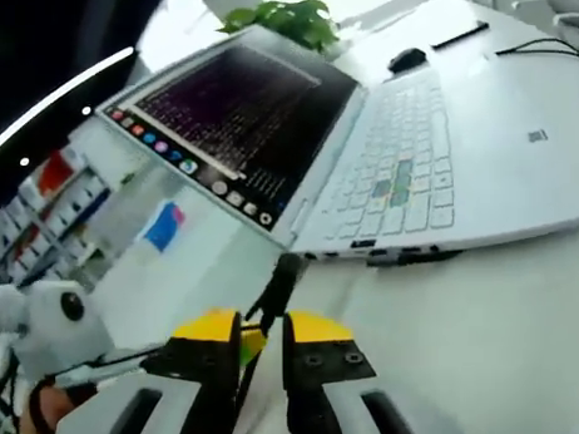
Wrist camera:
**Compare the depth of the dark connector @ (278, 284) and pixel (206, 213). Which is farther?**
pixel (206, 213)

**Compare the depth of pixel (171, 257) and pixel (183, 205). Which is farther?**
pixel (183, 205)

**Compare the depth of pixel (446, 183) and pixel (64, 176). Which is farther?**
pixel (64, 176)

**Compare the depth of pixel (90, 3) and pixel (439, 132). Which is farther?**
pixel (90, 3)

